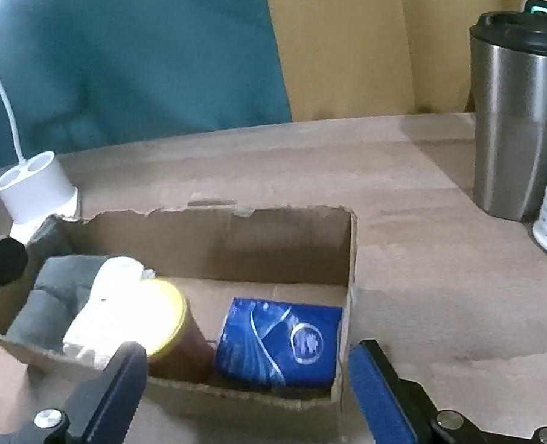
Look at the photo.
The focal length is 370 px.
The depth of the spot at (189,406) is 18 cm.
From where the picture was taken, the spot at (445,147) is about 38 cm away.
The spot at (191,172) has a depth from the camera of 44 cm.
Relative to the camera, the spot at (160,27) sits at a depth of 41 cm.
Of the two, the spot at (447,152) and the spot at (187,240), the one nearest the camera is the spot at (187,240).
